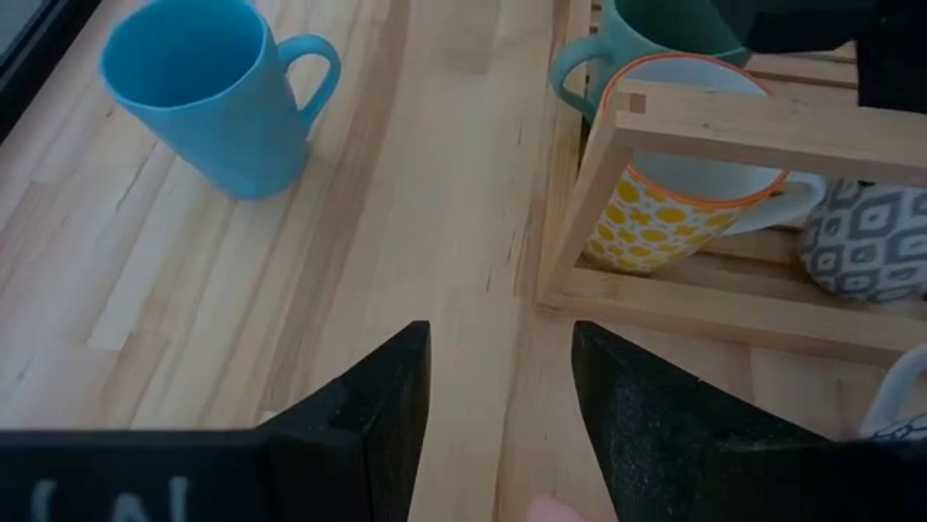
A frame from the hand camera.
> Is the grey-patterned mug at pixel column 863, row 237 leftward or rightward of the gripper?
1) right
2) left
1) right
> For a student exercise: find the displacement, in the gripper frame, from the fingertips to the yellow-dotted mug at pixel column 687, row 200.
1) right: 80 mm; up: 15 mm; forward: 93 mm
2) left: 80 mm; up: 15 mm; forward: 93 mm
1) right: 80 mm; up: 15 mm; forward: 93 mm
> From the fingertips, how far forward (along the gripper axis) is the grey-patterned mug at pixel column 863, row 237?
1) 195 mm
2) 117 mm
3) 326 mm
2) 117 mm
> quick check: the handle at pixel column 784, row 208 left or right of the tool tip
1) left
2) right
2) right
